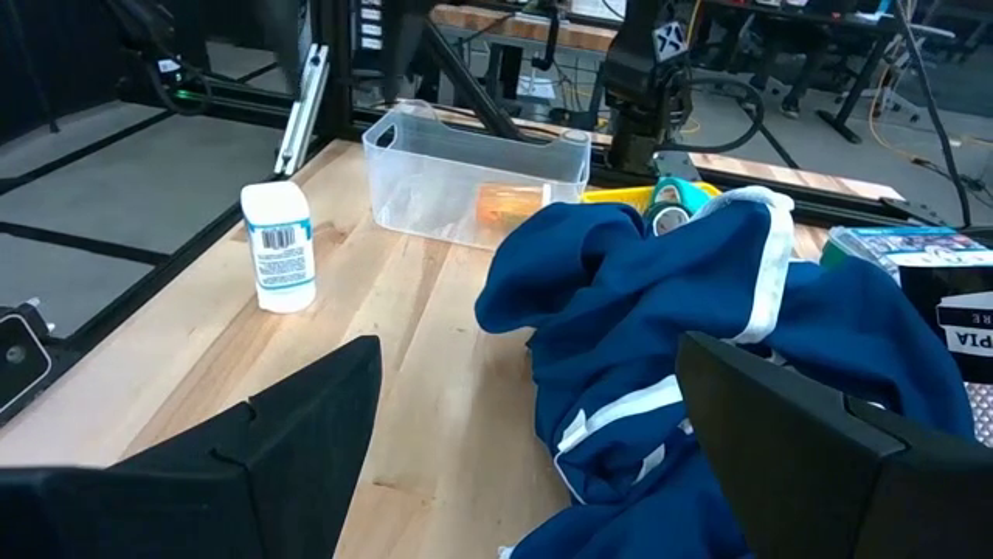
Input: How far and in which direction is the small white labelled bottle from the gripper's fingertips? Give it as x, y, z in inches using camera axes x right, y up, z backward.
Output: (-6.0, 2.6, -8.4)
